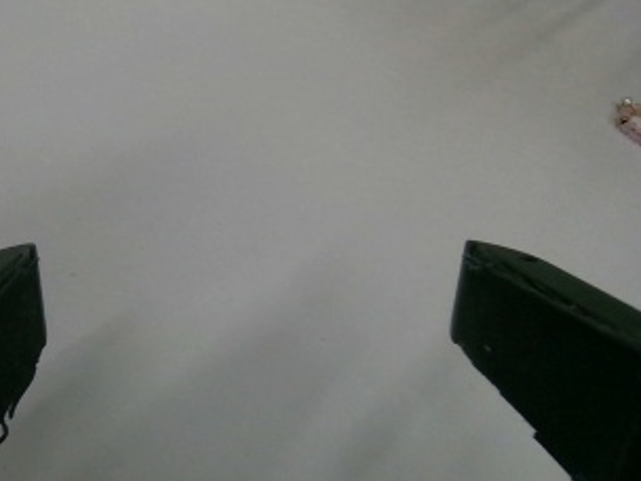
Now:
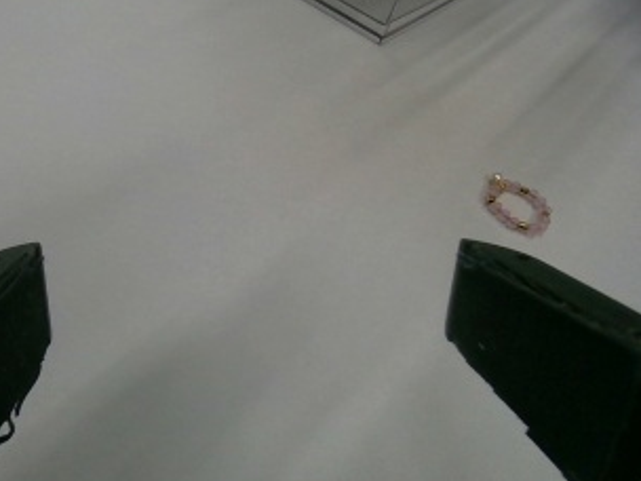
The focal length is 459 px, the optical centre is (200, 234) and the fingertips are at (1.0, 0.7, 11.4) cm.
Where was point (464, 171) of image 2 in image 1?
[585, 102]
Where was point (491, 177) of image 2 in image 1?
[620, 102]
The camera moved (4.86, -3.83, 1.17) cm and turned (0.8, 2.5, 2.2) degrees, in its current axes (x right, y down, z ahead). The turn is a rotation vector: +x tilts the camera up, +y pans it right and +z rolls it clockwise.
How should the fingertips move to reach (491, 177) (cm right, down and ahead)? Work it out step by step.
Match in image 1: (620, 102)
Lens distortion: small
With the camera's turn undone = (620, 102) rotated by (-0.8, -2.5, -2.2) degrees = (578, 99)
Parallax in x = 578 - 491 = 87 px
Pixels from centre = 578 - 200 = 378 px
Depth = (focal length · move right - pixels from centre · move ahead) / parallax = (459 · 4.86 - 378 · 1.17) / 87 = (2230.74 - 442.26) / 87 = 1788.48 / 87 = 20.6 cm
Right of the camera = (x - centre x) · depth / focal length = (491 - 200) · 20.6 / 459 = 13.1 cm
Down from the camera = (y - centre y) · depth / focal length = (177 - 234) · 20.6 / 459 = -2.6 cm
Offset = (right, down, depth) - fingertips = (13.1, -2.6, 20.6) - (1.0, 0.7, 11.4) = (12.1, -3.3, 9.2) cm
Between the fingers? no
